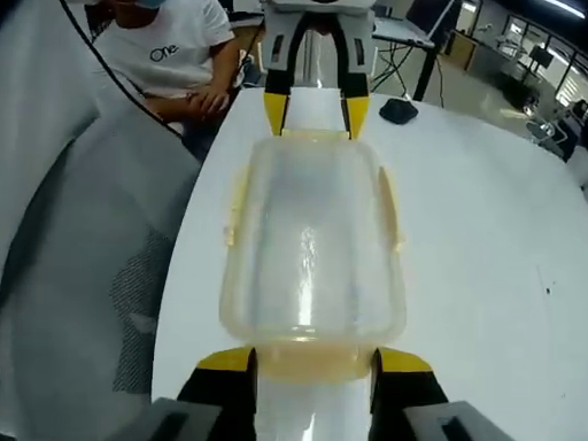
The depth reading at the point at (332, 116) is 44.1 cm.
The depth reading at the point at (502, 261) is 26.4 cm.
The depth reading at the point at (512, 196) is 33.8 cm.
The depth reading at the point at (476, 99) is 231.7 cm.
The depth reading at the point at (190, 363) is 20.9 cm.
